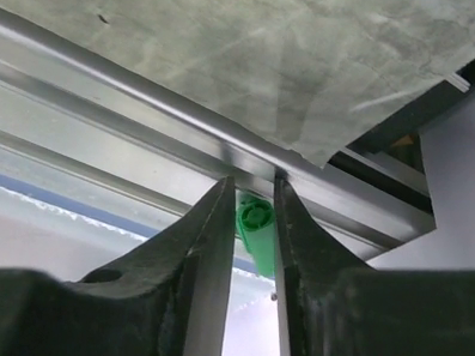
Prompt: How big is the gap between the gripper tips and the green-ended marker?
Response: 1.4 centimeters

